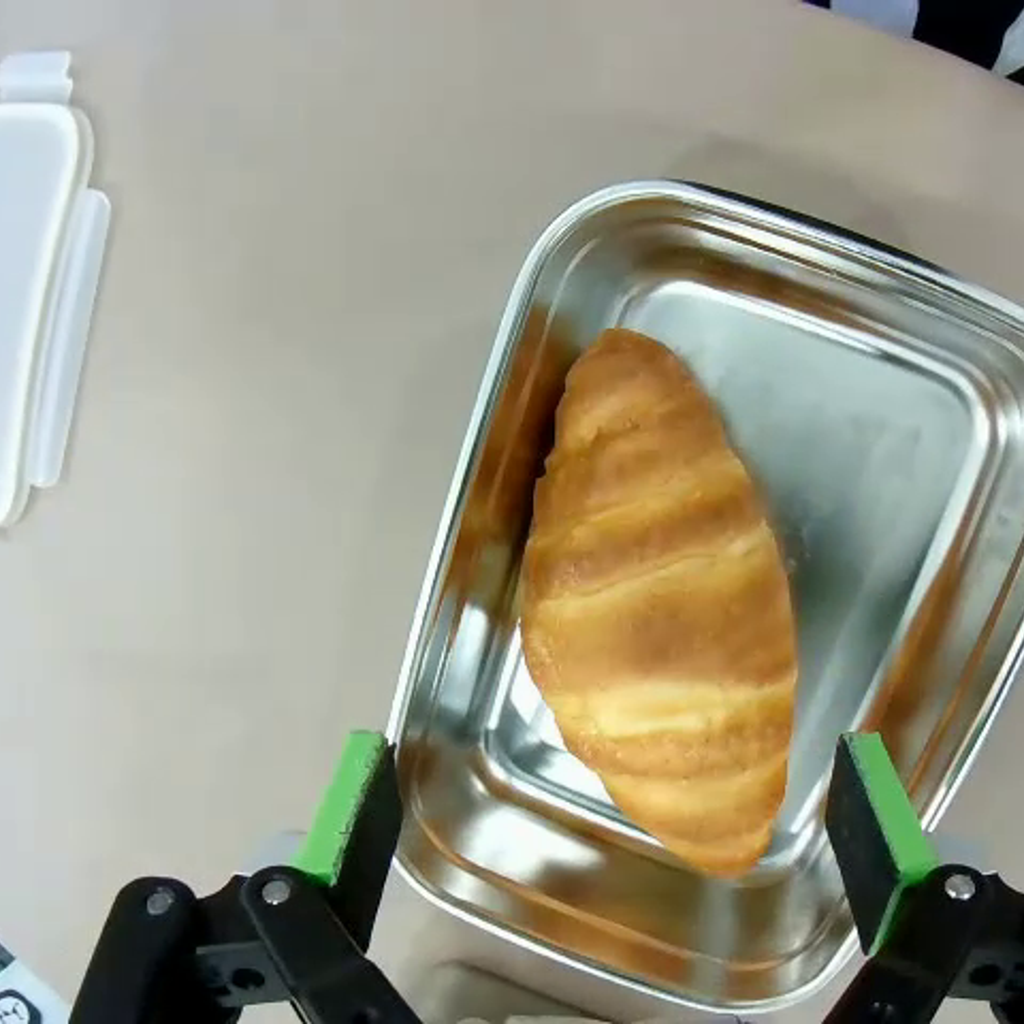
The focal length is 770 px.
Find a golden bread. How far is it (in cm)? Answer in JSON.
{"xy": [658, 598], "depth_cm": 17.0}
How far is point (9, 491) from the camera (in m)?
0.26
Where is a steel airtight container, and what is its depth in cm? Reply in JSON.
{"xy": [999, 406], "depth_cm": 18.0}
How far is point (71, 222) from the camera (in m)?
0.24
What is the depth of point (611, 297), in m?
0.19
